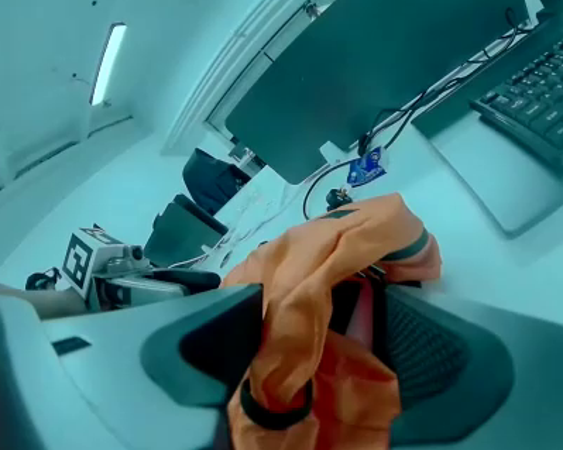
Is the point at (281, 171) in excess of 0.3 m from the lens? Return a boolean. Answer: True
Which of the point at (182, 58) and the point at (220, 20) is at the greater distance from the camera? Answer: The point at (182, 58)
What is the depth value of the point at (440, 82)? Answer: 0.27 m
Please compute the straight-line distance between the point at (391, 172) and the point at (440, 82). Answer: 0.23 m
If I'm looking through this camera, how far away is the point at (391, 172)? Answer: 0.29 m
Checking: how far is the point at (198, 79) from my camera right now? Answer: 2.45 m
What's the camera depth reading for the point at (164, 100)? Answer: 2.92 m
